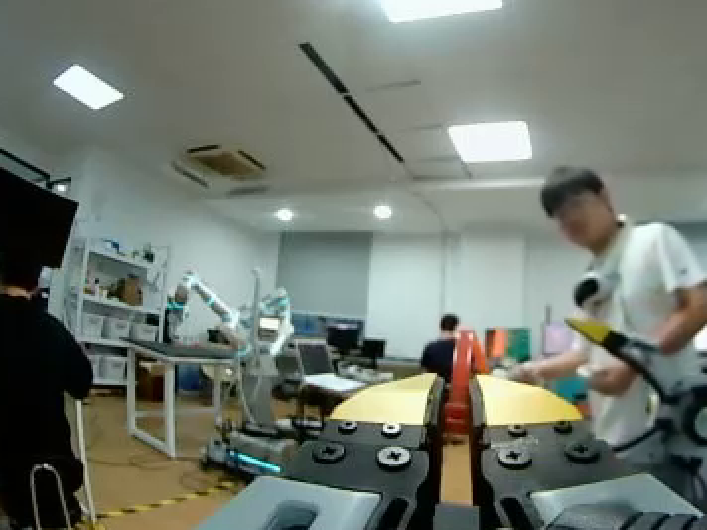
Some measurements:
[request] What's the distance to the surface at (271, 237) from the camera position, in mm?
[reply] 6634 mm
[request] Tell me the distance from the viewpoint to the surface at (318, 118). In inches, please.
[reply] 122.9 in
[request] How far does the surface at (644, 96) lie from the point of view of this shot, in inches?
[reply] 83.7 in
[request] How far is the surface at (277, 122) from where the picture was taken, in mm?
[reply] 3253 mm
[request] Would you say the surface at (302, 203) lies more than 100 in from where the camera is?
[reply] Yes
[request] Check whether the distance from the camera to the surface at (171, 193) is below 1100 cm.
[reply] Yes
